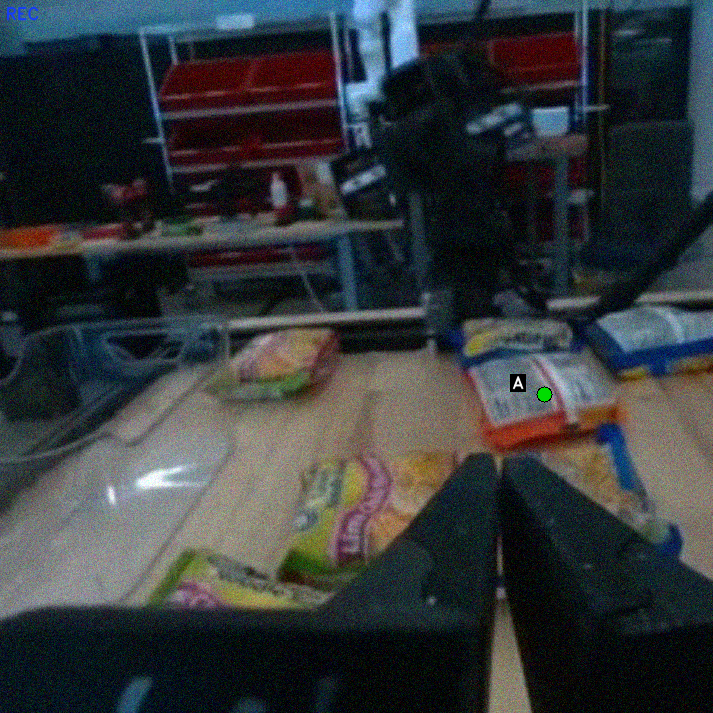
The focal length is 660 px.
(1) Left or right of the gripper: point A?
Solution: right
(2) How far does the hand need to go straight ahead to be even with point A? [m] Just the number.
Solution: 0.403
